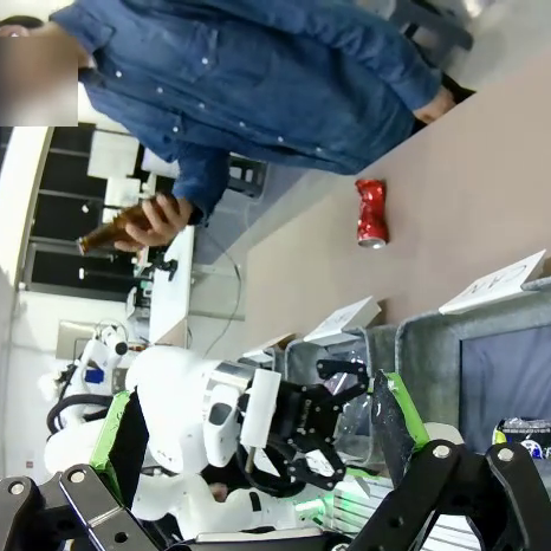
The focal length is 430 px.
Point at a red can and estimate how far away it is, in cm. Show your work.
Location: (371, 213)
Edges: (371, 179), (373, 247)
Size in the image = √((373 - 371)² + (247 - 179)²) = 68 px
Physical size ≈ 12.7 cm
Depth = focal length · physical size / size in the image = 430 · 12.7 / 68 = 80.3 cm
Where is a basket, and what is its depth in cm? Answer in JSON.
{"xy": [524, 319], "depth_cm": 44.9}
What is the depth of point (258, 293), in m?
1.306
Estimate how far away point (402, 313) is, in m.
0.700
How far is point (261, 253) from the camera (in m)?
1.316
